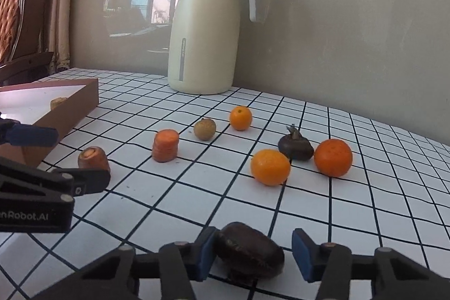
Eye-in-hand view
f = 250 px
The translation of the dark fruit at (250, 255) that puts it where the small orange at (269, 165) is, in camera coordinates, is 1.4 cm to the right, 4.7 cm up and 10.8 cm forward.
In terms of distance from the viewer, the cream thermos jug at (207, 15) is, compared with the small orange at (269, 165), farther.
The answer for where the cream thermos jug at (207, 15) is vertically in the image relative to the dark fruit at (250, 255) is up.
